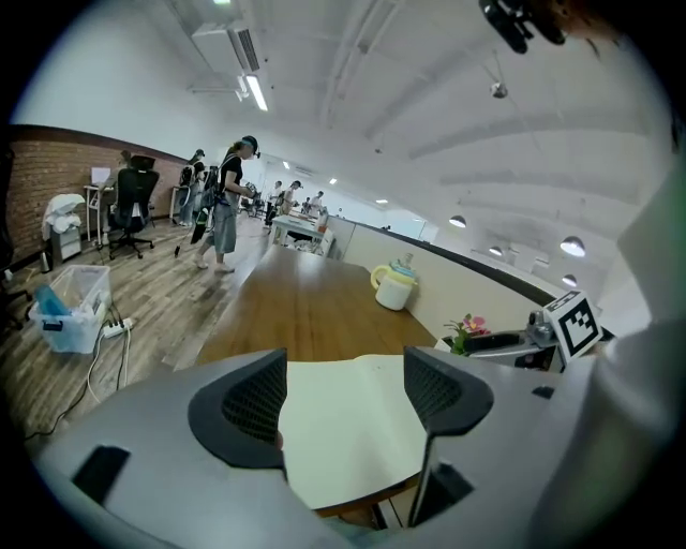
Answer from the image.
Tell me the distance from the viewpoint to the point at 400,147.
3.564 meters.
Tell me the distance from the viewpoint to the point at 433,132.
2.594 meters.
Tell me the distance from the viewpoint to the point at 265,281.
0.462 meters.
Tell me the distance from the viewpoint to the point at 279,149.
3.641 meters.
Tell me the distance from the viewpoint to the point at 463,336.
0.290 meters.
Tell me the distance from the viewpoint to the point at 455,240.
4.826 meters.
